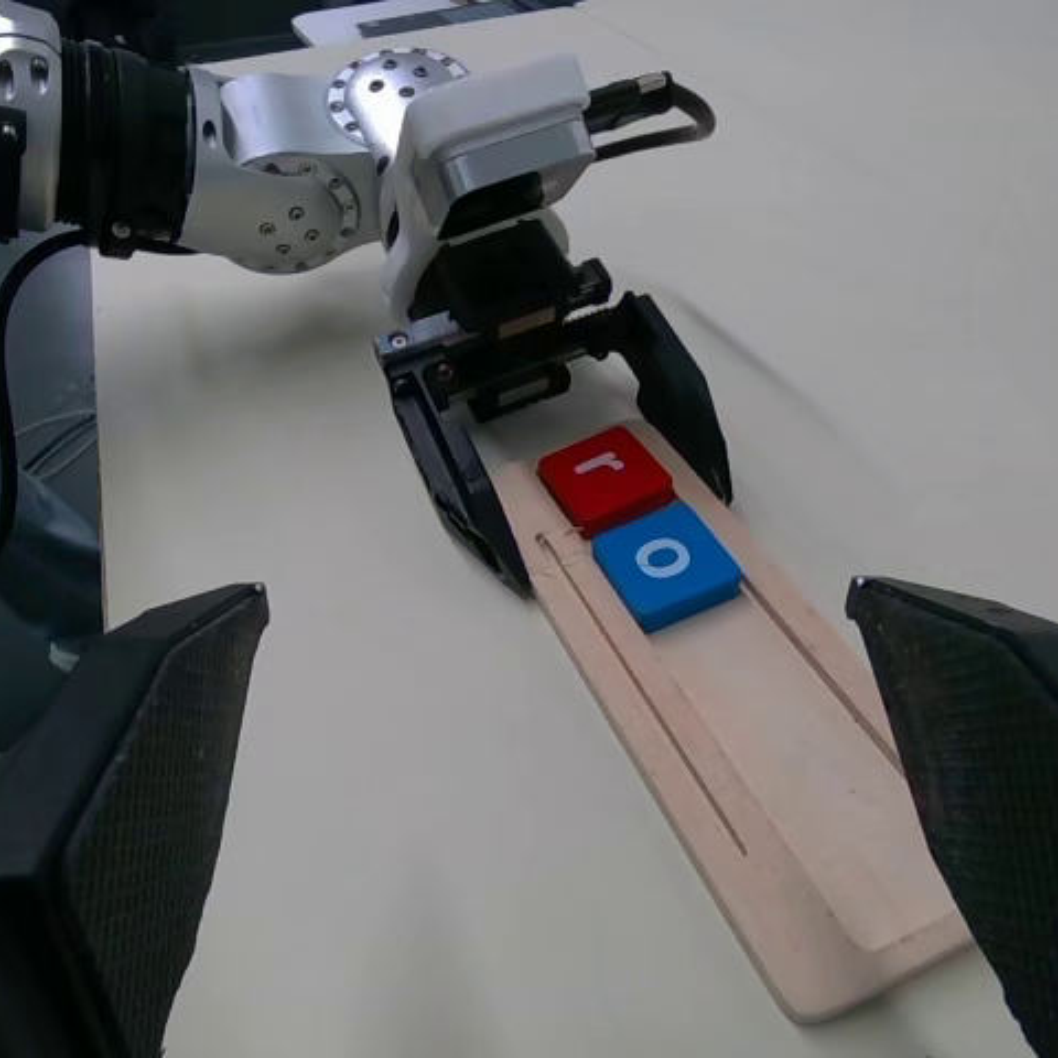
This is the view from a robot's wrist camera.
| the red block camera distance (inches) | 11 |
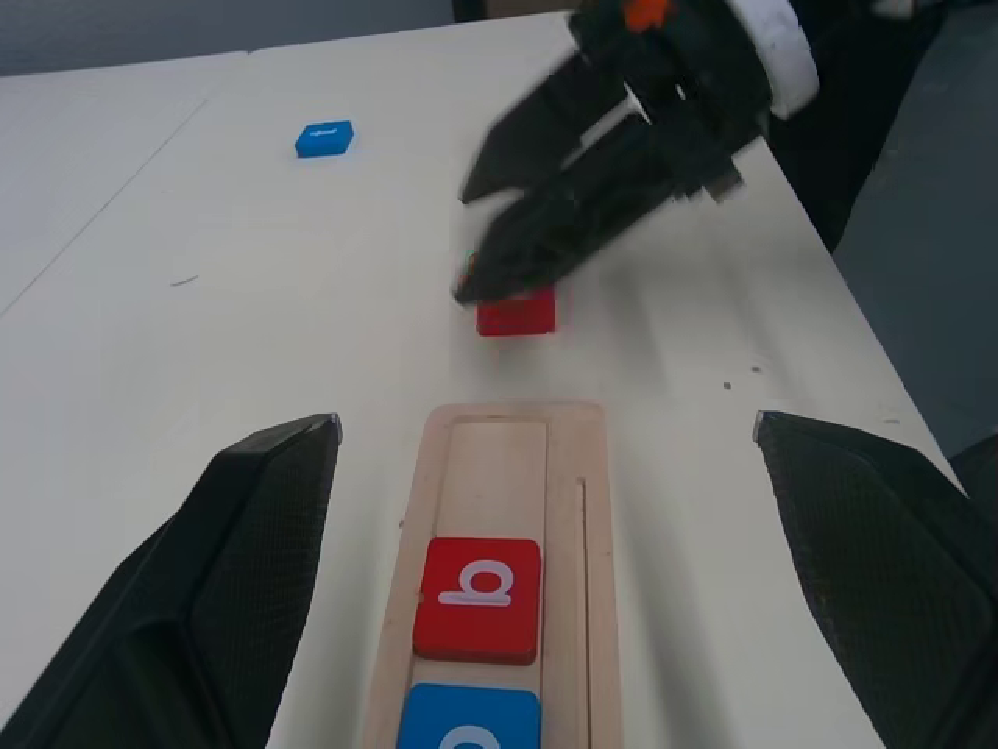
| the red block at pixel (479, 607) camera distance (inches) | 6 |
